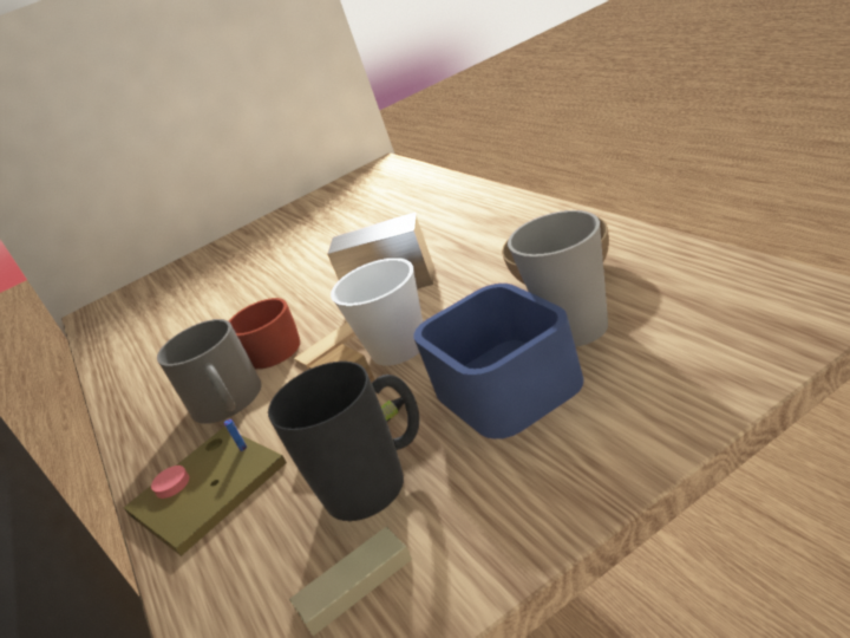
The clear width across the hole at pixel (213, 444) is 0.018 metres.
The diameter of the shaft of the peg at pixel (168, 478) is 0.033 metres.
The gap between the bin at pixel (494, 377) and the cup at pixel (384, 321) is 0.053 metres.
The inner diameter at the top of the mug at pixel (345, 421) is 0.078 metres.
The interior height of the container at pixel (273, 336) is 0.048 metres.
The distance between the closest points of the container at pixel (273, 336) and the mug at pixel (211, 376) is 0.006 metres.
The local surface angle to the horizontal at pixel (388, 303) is 82 degrees.
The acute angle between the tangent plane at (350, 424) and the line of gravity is 1 degree.
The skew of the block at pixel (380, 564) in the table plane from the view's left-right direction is 34 degrees.
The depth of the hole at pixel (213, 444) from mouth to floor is 0.006 metres.
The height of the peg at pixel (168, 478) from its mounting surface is 0.009 metres.
